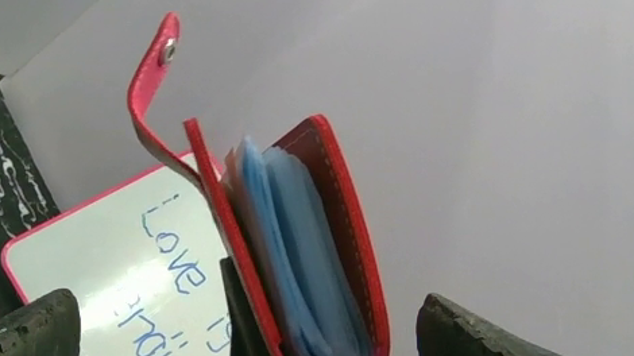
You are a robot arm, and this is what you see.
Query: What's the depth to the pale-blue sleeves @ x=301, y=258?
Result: I'd say 14.2 cm.
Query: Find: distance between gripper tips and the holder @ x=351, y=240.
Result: It measures 3.1 cm.
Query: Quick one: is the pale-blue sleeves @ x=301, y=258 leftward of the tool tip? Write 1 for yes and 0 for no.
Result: 0
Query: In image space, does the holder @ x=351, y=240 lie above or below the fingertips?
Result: In the image, the holder @ x=351, y=240 is above the fingertips.
